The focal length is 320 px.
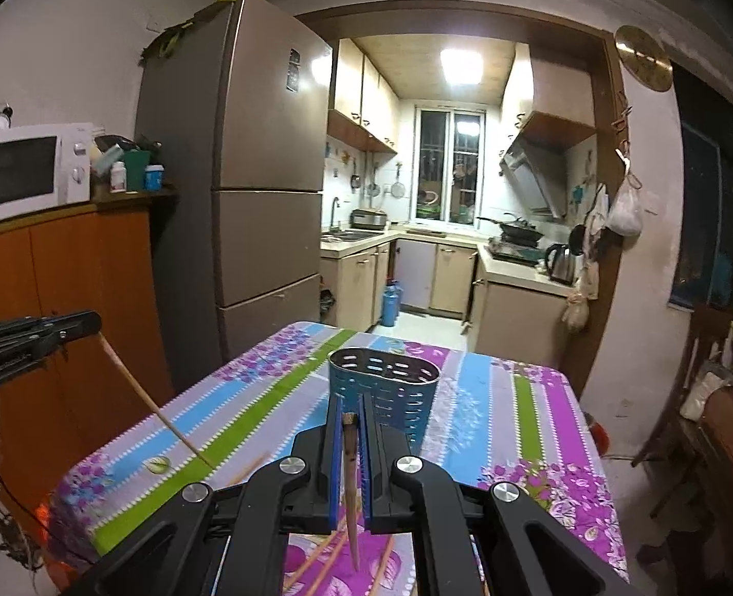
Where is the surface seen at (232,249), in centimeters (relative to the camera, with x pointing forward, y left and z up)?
(86.2, 38.9, 14.6)

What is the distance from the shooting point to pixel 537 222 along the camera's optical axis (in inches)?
95.19

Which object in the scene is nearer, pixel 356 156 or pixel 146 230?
pixel 146 230

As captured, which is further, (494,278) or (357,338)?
(494,278)

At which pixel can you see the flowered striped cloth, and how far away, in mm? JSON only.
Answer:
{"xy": [502, 422], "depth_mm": 508}

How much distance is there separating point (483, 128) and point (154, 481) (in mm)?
3744

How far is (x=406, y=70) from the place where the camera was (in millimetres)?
2241

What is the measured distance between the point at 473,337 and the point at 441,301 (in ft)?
3.735

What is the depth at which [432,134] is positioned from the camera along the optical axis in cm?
316.8

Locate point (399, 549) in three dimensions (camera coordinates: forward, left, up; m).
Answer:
(0.272, -0.043, -0.280)

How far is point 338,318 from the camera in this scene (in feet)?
6.165

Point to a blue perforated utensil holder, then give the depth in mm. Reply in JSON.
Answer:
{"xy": [382, 391], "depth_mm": 390}

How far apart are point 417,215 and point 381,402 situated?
334.0 cm

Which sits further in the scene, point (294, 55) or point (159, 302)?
point (159, 302)

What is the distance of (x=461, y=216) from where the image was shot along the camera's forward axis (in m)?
3.373

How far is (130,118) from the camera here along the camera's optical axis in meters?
0.865

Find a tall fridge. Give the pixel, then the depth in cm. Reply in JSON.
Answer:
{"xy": [257, 175], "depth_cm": 88.3}

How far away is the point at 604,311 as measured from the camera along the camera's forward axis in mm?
1117

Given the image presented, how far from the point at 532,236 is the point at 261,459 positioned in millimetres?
2105

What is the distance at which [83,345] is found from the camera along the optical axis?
0.609 meters

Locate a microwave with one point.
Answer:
[24,172]
